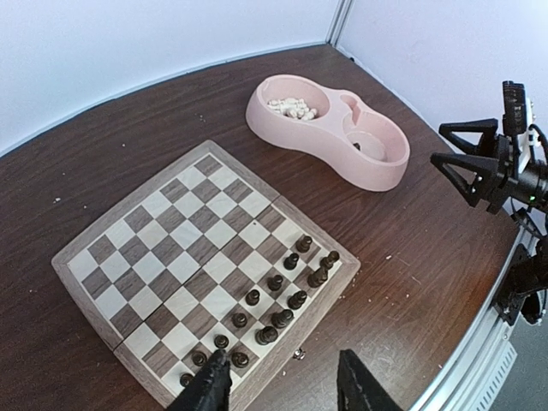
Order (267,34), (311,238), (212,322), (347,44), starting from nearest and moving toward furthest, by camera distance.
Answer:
(212,322) → (311,238) → (267,34) → (347,44)

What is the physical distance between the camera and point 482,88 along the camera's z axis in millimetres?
509

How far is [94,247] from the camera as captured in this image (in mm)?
302

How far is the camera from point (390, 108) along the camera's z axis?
1.987ft

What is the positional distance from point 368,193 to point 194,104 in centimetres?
34.7

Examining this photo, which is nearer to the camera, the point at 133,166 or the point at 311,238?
the point at 311,238

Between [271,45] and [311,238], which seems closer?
[311,238]

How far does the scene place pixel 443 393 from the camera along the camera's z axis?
1.019 ft

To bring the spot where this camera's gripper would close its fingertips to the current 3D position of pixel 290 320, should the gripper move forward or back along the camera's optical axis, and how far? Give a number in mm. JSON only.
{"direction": "forward", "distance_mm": 217}

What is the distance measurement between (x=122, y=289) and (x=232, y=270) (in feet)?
0.436

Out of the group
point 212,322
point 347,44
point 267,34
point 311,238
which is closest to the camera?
point 212,322

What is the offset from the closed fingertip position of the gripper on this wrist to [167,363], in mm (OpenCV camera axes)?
(-121, 104, 166)

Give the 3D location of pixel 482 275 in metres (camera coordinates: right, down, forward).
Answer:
(0.361, 0.110, 0.426)

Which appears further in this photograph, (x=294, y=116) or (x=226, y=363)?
(x=294, y=116)

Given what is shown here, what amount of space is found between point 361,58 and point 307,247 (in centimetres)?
65.7

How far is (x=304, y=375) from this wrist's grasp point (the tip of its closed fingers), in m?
0.252

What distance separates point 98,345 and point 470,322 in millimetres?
532

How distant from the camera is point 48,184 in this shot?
35.2 centimetres

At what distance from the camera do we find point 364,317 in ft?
1.160

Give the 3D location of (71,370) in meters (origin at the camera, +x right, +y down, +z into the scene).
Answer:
(-0.249, 0.185, 0.244)

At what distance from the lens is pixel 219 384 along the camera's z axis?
77 mm

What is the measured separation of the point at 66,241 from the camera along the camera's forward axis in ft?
1.045

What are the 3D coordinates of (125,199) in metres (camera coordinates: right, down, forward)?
(-0.207, -0.018, 0.343)

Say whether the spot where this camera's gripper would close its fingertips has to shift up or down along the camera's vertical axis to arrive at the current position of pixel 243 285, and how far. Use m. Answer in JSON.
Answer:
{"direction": "down", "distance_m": 0.029}

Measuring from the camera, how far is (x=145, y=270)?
30.4 centimetres

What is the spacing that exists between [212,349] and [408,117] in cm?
61.7

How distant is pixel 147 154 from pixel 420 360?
1.663ft
